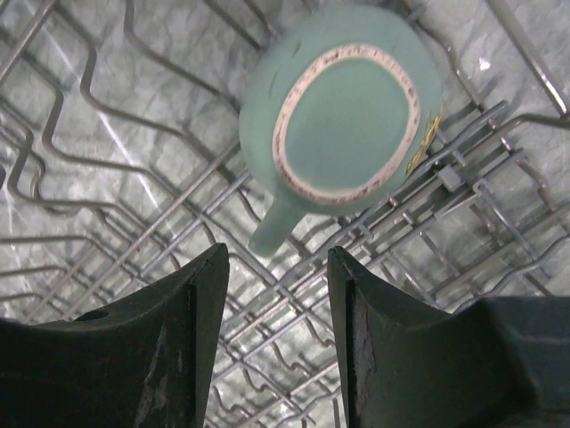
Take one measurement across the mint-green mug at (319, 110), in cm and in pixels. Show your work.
Actual size ≈ 6.3 cm
Edges: (283, 36), (367, 207)
Size in pixels = √((367 - 283)² + (207 - 36)²) = 191 px
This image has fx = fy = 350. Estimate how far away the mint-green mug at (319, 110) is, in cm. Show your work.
Distance from the camera = focal length × actual size / size in pixels = 350 × 6.3 / 191 = 11.5 cm
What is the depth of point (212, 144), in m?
0.183
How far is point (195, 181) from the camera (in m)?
0.186
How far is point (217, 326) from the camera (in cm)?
12.4
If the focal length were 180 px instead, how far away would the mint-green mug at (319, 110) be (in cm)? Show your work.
Distance from the camera = focal length × actual size / size in pixels = 180 × 6.3 / 191 = 5.9 cm
